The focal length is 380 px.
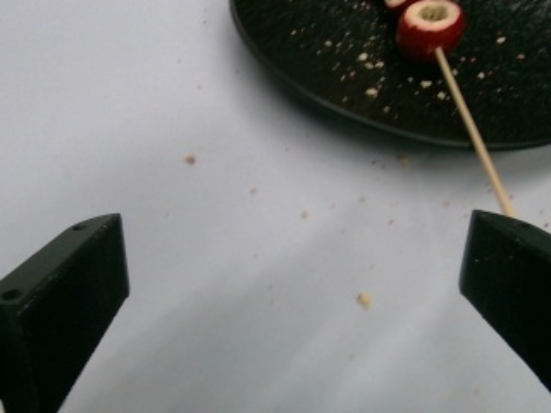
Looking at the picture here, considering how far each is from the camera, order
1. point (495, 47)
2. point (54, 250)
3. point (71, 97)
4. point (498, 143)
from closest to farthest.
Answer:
point (54, 250), point (498, 143), point (71, 97), point (495, 47)

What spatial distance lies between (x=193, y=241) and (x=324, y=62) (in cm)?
11.3

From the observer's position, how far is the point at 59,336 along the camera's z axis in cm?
6.4

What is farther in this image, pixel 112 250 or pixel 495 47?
pixel 495 47

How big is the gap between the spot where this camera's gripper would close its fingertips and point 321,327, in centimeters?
4.2

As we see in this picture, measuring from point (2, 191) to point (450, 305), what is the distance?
18.4 centimetres

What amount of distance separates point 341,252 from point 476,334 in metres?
0.06

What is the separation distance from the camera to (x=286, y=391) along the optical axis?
12.1 cm

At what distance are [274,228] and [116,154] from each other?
0.260ft

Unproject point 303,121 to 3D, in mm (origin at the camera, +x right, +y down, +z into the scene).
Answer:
(14, -42, 185)

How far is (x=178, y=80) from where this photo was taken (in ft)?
0.63

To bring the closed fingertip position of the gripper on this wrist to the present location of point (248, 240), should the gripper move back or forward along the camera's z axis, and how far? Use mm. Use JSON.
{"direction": "forward", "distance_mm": 34}

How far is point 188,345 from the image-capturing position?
0.12 metres

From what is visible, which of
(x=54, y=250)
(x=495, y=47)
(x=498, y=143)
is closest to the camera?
(x=54, y=250)

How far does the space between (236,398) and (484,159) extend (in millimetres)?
134

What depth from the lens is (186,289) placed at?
135 mm

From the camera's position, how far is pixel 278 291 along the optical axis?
0.14 metres

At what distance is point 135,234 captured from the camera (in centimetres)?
14.5

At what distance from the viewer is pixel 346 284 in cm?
14.2

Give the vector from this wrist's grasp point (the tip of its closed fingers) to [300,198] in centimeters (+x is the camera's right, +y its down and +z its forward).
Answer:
(0.7, -1.1, 4.7)

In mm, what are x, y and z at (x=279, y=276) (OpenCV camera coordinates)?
(1, 26, 142)

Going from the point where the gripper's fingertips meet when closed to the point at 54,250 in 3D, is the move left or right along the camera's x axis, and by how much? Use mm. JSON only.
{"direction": "left", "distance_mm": 47}

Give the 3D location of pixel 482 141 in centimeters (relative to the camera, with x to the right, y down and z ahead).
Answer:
(8.4, -2.6, 15.6)

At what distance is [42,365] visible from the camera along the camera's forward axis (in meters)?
0.06

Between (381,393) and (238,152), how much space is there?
0.11 m

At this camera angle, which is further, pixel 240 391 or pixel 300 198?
pixel 300 198

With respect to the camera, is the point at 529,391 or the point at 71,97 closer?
the point at 529,391
